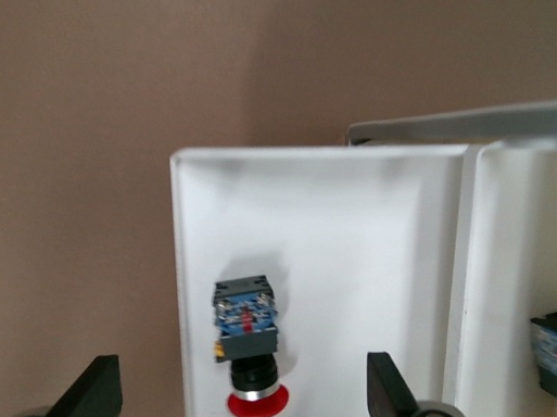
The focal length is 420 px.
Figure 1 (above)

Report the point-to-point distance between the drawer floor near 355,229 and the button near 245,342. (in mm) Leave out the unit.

92

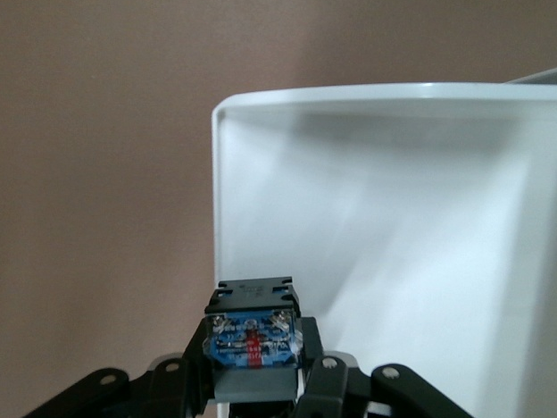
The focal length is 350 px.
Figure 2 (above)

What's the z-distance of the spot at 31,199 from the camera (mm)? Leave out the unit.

304

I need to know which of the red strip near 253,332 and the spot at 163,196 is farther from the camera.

spot at 163,196

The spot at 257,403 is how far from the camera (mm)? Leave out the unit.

127

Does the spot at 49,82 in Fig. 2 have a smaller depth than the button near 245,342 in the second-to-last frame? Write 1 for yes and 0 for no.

0

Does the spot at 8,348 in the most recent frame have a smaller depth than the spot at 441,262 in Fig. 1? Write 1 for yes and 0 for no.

0

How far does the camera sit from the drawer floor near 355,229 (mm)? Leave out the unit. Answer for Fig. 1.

254

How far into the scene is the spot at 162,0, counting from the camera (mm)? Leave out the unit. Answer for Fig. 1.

361

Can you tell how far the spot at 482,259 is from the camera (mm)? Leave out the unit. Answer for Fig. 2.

174

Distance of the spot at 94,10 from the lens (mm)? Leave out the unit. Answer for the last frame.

278

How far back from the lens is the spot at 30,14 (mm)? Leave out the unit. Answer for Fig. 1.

348

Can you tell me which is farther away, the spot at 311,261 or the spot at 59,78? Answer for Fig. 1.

spot at 59,78

